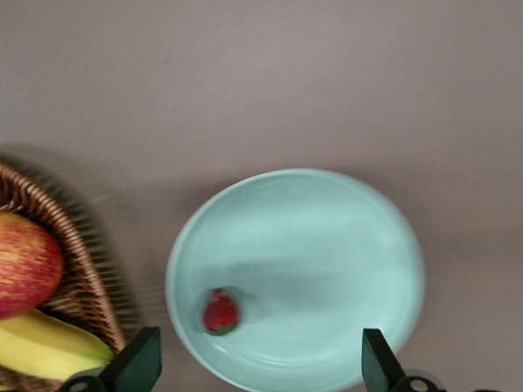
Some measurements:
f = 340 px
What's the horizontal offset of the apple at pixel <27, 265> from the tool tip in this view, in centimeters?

15.9 cm left

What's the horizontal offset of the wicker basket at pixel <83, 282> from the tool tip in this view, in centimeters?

14.7 cm left

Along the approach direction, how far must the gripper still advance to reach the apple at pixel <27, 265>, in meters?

Approximately 0.059 m

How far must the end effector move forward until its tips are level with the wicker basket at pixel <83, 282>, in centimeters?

Approximately 10.1 cm

